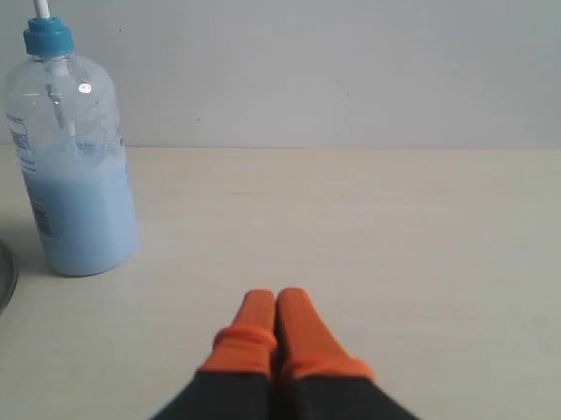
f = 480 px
Prompt: depth from camera for the spot at [400, 114]
(Unit: meters) Roughly is fine.
Response: 0.66 m

Prompt: Which is the far one, the spot at [414, 42] or the spot at [93, 275]?
Response: the spot at [414, 42]

Prompt: If I'm looking through this camera, how far away is the spot at [478, 153]? (Unit: meters) Roughly is fine.
Response: 0.69 m

Prompt: Say the depth of the spot at [140, 349]. (Unit: meters) Roughly is fine.
Response: 0.37 m

Prompt: How far off is the spot at [361, 109] from whoever took this picture? (Unit: meters) Roughly is fine.
Response: 0.66 m

